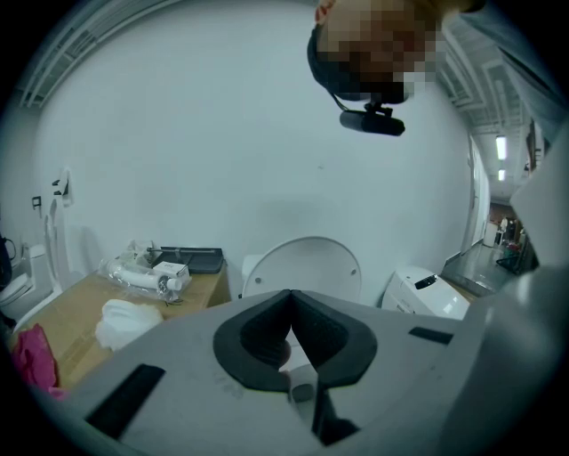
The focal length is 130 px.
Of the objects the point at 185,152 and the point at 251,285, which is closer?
the point at 251,285

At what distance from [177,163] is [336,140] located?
659mm

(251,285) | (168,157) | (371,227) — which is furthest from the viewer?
(371,227)

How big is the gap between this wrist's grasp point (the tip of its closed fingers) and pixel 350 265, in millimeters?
322

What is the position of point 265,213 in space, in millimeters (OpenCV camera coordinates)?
(-81, -51, 514)

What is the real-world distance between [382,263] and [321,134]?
774mm

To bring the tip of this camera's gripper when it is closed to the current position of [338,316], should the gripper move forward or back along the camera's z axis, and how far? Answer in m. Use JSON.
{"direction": "back", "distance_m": 0.051}

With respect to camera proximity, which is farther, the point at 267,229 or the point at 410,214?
the point at 410,214

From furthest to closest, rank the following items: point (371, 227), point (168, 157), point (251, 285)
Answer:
point (371, 227) > point (168, 157) > point (251, 285)

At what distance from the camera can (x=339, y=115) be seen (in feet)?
1.552

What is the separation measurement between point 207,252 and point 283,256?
352 mm

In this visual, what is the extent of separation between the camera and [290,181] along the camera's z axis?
0.505 meters

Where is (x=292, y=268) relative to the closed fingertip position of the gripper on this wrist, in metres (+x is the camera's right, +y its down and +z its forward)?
(0.009, 0.056, 0.226)

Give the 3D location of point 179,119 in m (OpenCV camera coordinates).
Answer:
(-0.433, -0.431, 0.367)

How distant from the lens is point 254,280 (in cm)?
31.8

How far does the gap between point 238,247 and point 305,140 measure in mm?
509

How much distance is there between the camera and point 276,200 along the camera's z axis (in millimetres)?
512

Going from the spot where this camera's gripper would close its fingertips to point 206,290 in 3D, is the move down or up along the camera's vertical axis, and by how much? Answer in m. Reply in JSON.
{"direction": "down", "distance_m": 0.140}

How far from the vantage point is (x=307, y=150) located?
0.489 meters

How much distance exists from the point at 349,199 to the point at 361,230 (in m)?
0.172

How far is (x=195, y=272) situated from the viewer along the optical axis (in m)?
0.424

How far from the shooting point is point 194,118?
14.98 inches

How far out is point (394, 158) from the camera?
0.562 m

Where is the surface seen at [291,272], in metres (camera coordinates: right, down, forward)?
(0.013, 0.119, 0.336)

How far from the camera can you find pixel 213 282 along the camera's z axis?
0.388m

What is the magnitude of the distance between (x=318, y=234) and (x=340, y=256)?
0.221 metres

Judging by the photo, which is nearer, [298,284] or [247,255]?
[298,284]
